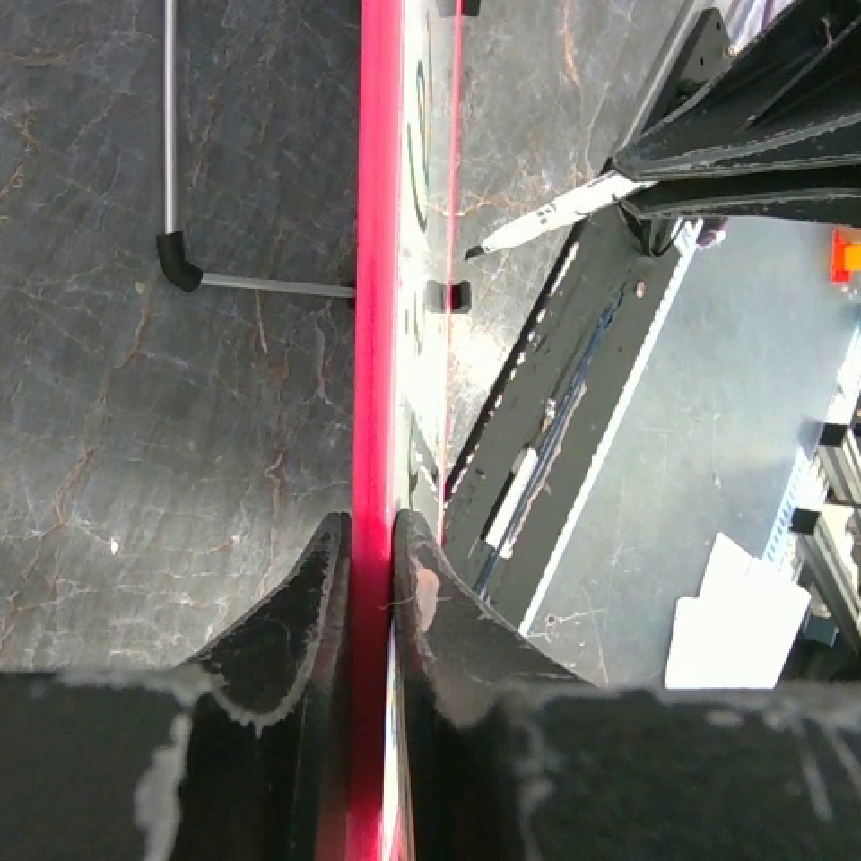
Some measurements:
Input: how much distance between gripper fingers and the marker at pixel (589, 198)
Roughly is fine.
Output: My estimate: 6 inches.
